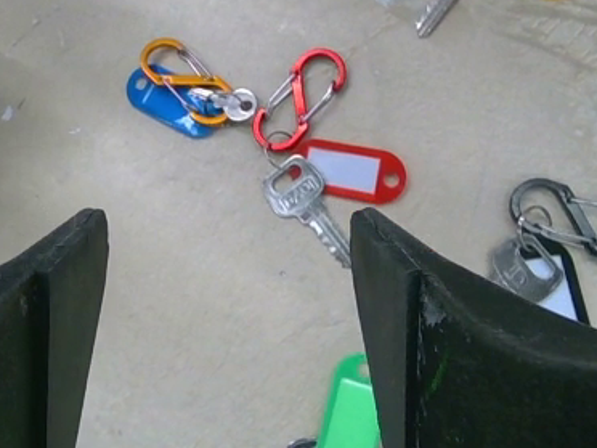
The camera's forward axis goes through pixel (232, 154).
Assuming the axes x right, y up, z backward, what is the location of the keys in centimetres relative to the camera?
(3.1, -2.0, -26.3)
